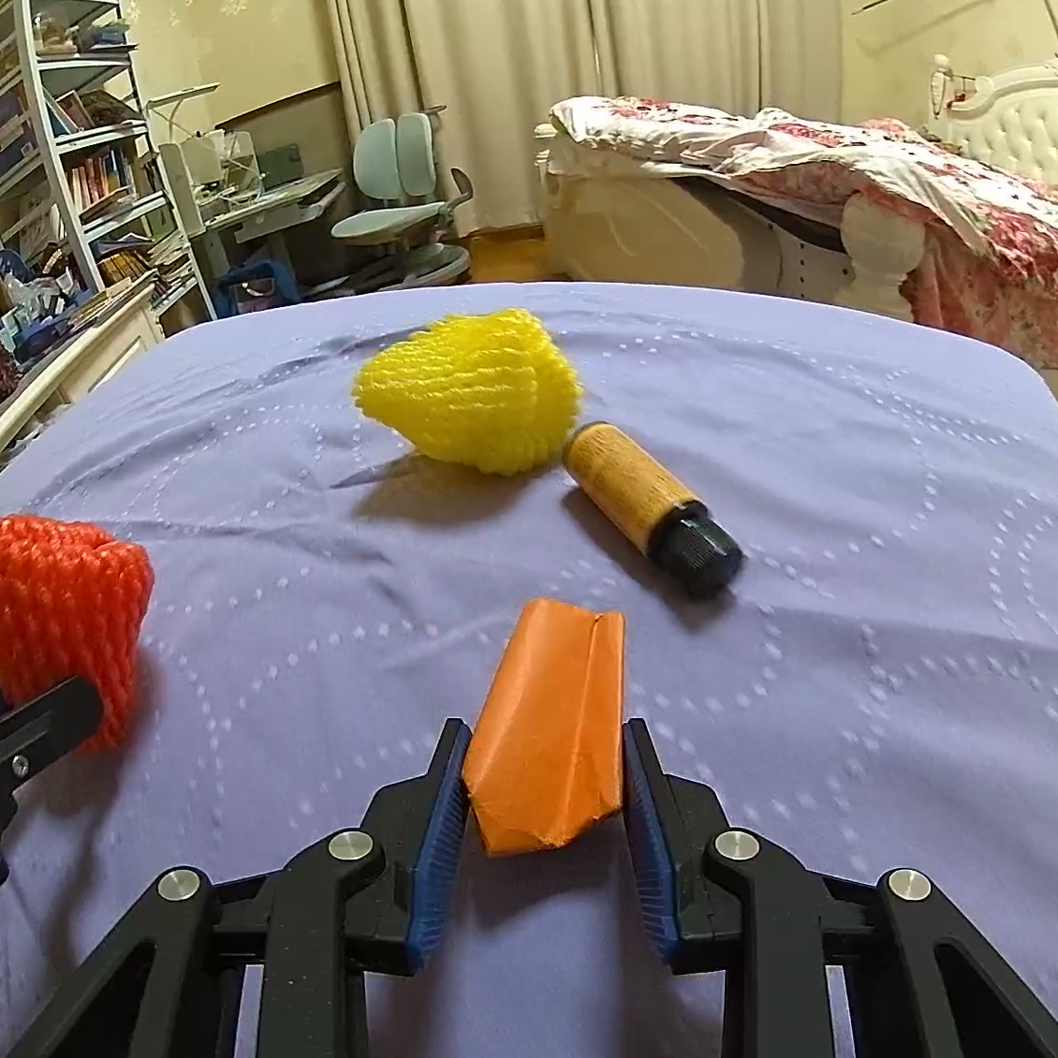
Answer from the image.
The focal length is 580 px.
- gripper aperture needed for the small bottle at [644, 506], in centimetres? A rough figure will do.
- Approximately 2 centimetres
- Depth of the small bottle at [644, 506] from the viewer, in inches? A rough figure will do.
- Approximately 6 inches
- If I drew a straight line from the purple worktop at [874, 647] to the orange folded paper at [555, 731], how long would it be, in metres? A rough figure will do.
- Approximately 0.10 metres
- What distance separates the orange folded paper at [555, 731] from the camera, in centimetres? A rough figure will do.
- Approximately 11 centimetres
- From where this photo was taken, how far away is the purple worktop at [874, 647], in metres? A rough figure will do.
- Approximately 0.14 metres
